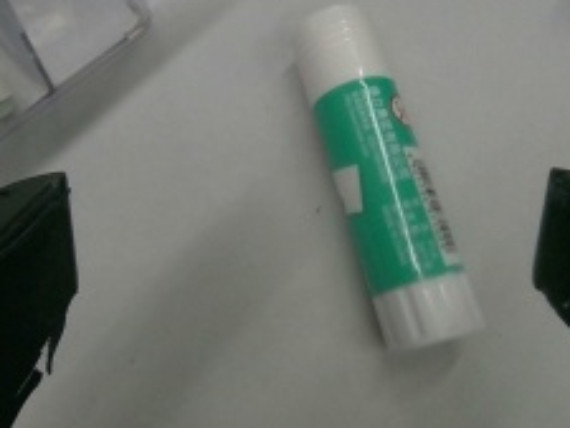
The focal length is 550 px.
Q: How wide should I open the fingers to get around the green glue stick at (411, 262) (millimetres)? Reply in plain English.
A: To grasp the green glue stick at (411, 262), the gripper must open about 23 mm.
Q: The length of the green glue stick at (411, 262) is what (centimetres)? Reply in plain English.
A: From one end to the other, the green glue stick at (411, 262) is roughly 9.8 cm.
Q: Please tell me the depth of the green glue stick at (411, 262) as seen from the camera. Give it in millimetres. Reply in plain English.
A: Looking through the camera, the green glue stick at (411, 262) is about 136 mm away.
